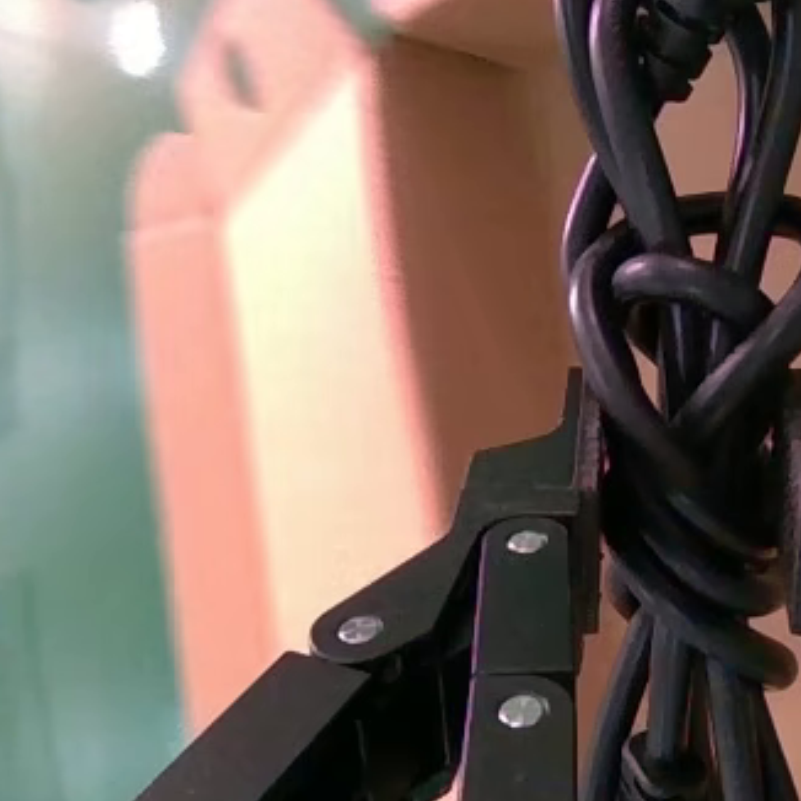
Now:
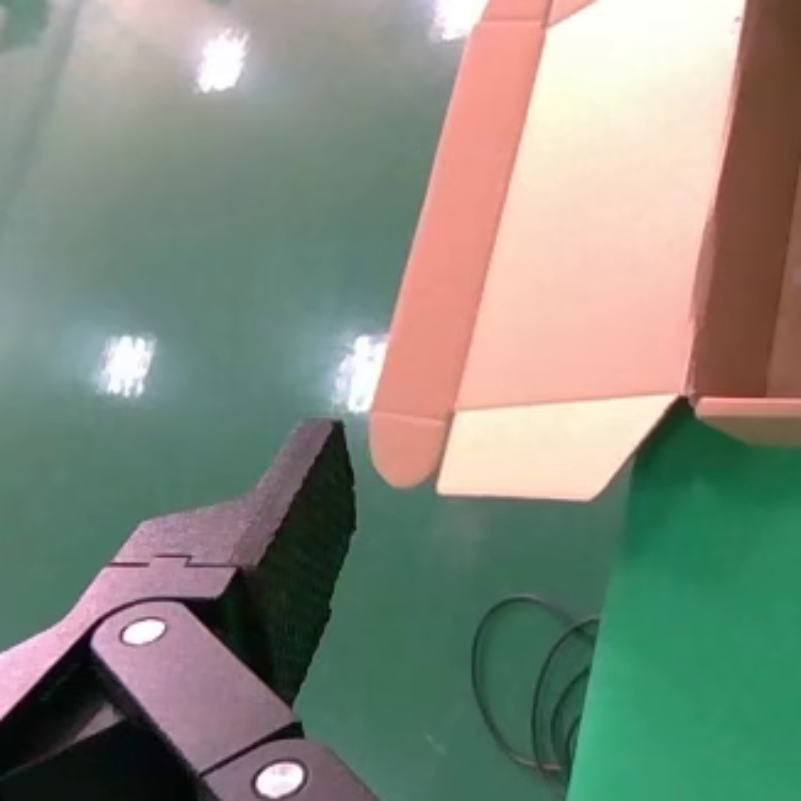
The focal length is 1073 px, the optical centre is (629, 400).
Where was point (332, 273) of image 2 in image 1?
hidden
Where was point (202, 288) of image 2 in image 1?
hidden
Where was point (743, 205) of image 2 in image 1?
hidden
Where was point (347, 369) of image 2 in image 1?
hidden
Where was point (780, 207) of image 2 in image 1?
hidden
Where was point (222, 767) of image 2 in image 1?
on the gripper
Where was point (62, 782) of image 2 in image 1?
on the gripper
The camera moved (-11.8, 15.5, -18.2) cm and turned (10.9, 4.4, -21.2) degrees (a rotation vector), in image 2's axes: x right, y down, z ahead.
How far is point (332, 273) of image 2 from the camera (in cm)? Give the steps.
Same point in image 1: hidden, so can't triangulate
Depth ≈ 168.1 cm
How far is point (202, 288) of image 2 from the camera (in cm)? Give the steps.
Same point in image 1: hidden, so can't triangulate
Depth ≈ 181.9 cm
